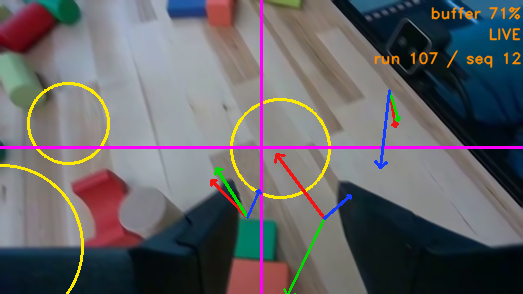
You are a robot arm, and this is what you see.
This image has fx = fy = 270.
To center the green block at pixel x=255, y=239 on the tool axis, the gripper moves 1.7 centimeters left and 7.9 centimeters down.
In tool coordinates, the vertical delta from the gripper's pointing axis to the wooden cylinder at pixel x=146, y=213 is 4.0 centimeters down.
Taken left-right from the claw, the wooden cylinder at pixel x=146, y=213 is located 8.5 centimeters left.
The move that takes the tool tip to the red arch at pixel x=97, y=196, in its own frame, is 14.7 centimeters left, 5.4 centimeters down and 9.2 centimeters forward.
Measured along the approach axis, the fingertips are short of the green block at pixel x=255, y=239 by 7.1 centimeters.
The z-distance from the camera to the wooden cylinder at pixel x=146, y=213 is 16.7 centimeters.
